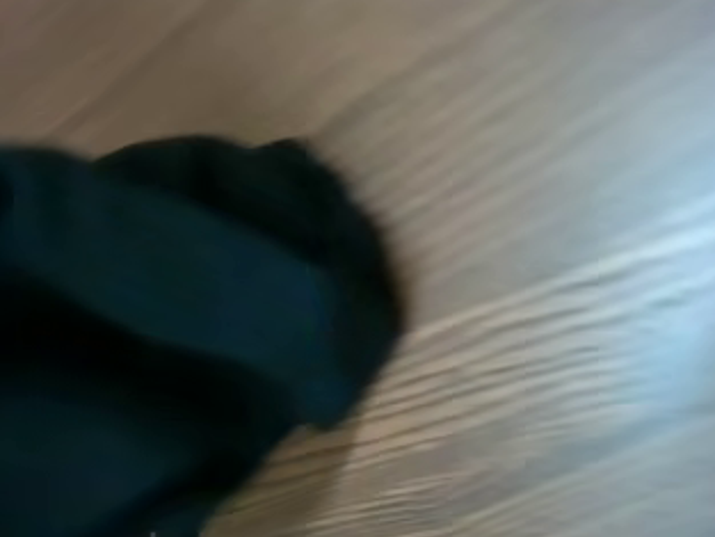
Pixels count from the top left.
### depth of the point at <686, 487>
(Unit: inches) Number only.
11.3

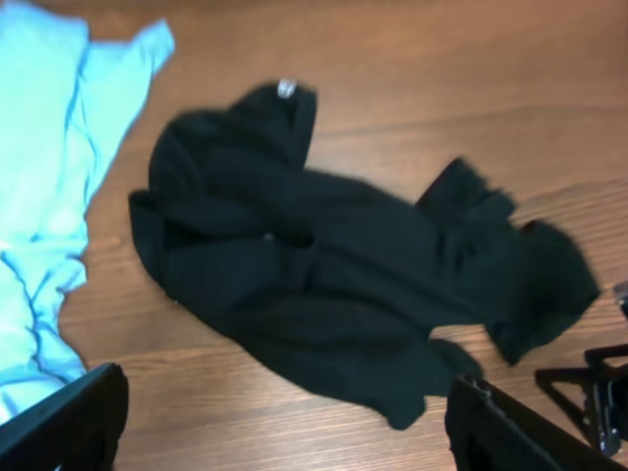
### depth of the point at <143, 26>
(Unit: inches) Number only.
18.1

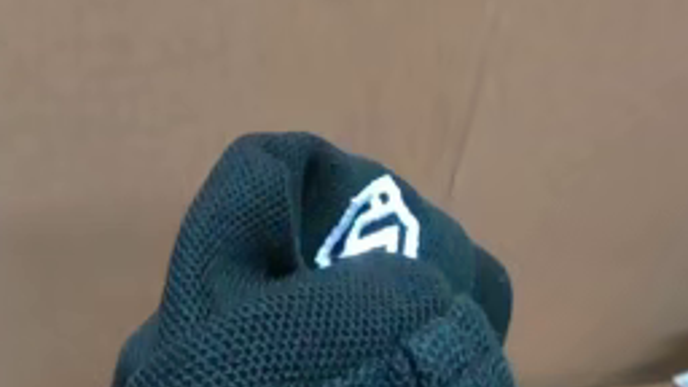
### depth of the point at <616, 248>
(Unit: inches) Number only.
27.4

